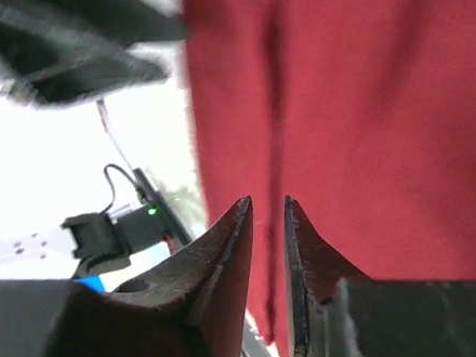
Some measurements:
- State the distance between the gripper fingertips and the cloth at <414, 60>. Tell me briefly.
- The cloth at <414, 60> is 0.071 m away.
